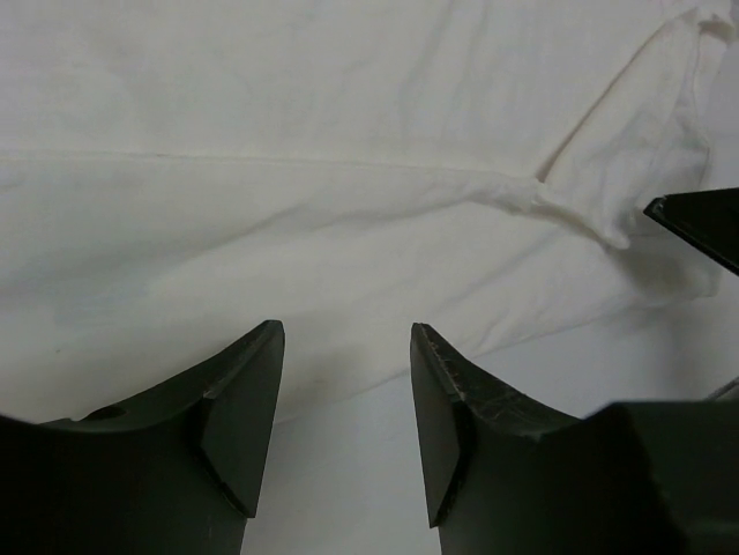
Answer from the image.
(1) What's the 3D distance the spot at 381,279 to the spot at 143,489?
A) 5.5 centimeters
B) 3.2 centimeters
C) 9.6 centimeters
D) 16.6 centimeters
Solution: D) 16.6 centimeters
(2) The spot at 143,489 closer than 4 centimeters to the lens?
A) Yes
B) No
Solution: B) No
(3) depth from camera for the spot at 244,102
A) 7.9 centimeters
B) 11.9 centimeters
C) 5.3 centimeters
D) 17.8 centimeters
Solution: D) 17.8 centimeters
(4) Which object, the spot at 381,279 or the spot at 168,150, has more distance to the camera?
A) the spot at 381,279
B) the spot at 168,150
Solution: A) the spot at 381,279
